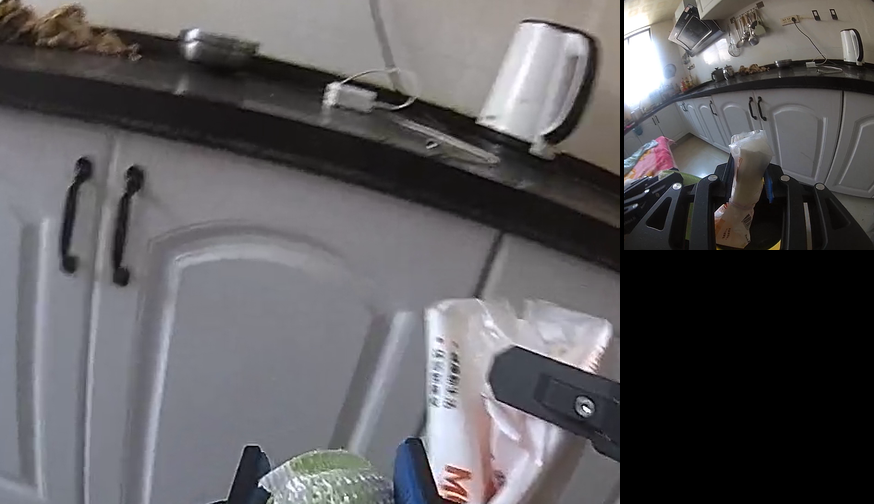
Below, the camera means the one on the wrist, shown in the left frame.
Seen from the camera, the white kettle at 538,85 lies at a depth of 84.6 centimetres.
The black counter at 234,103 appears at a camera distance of 50.2 centimetres.
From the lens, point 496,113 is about 90.2 centimetres away.
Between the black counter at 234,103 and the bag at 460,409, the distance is 38.5 centimetres.
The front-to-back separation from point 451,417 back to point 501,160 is 51.0 centimetres.
